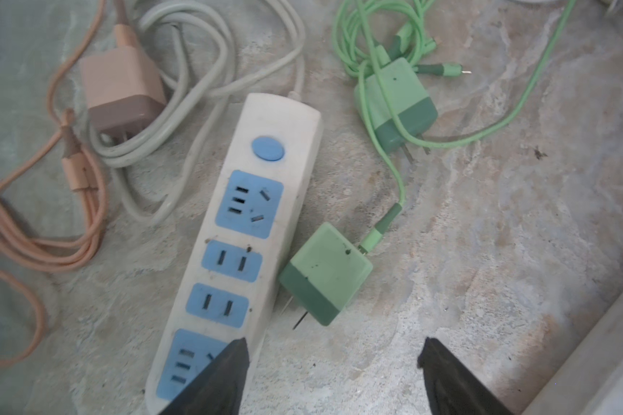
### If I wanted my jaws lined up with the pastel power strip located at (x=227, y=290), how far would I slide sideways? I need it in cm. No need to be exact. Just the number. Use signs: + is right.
-6

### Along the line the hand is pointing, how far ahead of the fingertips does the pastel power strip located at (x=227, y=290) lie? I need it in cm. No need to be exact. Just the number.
4

